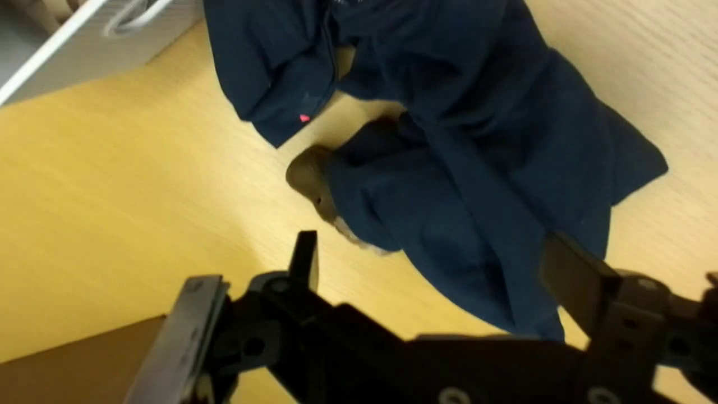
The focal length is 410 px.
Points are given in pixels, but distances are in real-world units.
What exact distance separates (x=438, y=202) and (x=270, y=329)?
203 mm

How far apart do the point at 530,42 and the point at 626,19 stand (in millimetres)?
84

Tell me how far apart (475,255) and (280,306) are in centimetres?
22.2

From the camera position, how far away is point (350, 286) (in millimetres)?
434

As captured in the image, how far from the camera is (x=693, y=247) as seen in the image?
1.176 ft

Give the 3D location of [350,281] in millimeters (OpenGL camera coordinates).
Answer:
(-10, -83, -432)

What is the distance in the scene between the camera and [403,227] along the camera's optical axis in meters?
0.297

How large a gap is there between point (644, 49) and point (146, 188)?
1.504ft

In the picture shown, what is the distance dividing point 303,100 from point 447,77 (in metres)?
0.120

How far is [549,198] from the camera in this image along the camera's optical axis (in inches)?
10.76

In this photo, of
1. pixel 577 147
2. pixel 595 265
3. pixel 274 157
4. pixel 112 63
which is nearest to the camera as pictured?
pixel 595 265

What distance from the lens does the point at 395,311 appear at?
439 mm

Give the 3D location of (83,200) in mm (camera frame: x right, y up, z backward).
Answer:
(-297, 3, -443)

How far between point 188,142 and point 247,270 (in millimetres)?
147

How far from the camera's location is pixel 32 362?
1.726 feet

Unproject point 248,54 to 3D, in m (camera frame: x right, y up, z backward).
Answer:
(-0.080, 0.108, -0.298)

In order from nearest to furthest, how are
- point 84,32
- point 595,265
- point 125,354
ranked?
point 595,265 → point 84,32 → point 125,354

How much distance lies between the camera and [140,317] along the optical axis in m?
0.500

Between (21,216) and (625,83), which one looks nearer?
(625,83)

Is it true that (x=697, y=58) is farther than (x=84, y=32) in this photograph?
Yes

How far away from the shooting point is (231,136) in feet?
1.272

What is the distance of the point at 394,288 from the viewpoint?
0.426 m

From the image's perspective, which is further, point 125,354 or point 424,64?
point 125,354
